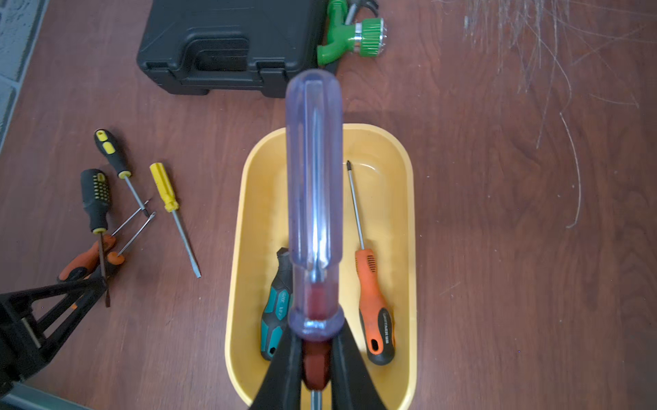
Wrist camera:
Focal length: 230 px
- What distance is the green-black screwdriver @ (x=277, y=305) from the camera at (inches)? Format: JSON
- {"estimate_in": 9.5}
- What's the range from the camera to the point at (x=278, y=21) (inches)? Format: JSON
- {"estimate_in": 10.7}
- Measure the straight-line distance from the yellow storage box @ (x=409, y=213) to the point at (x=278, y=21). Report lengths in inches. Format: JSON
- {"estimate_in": 10.0}
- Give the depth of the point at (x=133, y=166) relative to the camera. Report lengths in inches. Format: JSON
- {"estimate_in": 13.7}
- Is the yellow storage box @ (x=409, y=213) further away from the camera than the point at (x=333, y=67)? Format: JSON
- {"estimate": false}
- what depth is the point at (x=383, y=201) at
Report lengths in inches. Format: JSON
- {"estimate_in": 10.6}
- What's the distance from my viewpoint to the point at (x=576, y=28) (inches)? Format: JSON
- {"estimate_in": 10.8}
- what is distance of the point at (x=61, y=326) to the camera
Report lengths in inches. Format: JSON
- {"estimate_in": 9.6}
